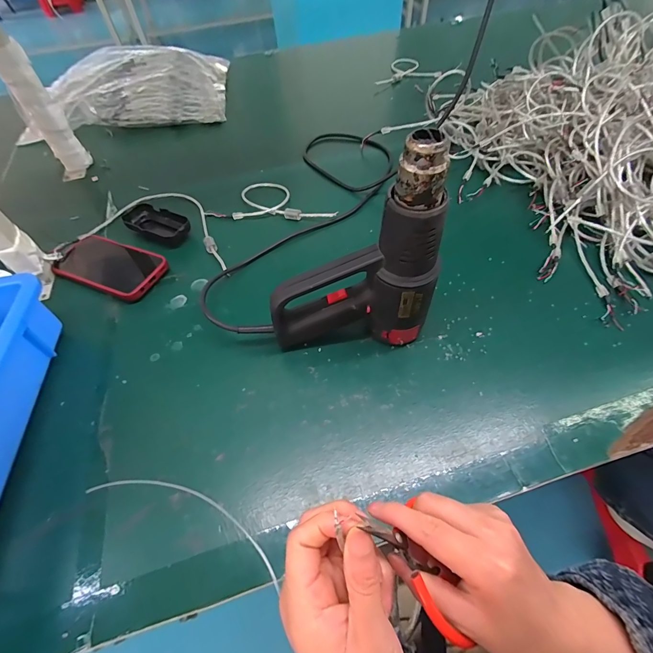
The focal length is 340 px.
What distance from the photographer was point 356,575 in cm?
18.8

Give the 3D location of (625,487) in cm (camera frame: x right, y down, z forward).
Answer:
(62.5, 33.6, 72.0)

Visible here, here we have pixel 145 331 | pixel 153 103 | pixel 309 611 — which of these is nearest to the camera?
pixel 309 611

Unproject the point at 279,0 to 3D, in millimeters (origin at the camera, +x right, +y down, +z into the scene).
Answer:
(-219, -1516, 1604)

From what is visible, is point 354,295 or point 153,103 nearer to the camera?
point 354,295

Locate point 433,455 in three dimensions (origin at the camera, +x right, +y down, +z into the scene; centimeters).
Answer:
(10.6, 12.7, 34.1)

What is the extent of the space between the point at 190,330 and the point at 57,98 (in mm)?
831

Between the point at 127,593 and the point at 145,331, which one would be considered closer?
the point at 127,593

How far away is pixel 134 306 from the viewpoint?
18.42 inches

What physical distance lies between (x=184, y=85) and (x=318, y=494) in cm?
89.3

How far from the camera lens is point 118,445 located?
1.179 ft

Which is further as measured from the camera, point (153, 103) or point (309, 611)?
point (153, 103)

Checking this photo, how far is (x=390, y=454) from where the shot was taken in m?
0.344

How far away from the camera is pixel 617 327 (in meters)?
0.413

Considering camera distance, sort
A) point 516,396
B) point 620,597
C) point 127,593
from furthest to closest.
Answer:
point 516,396 > point 127,593 > point 620,597

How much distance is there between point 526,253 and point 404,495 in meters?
0.372

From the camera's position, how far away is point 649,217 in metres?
0.461

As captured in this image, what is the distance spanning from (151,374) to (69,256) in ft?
0.932

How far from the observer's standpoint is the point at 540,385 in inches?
14.92

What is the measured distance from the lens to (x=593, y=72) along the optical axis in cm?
55.3

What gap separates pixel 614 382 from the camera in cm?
38.3

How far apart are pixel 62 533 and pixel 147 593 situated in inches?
3.99

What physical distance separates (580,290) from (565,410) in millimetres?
180
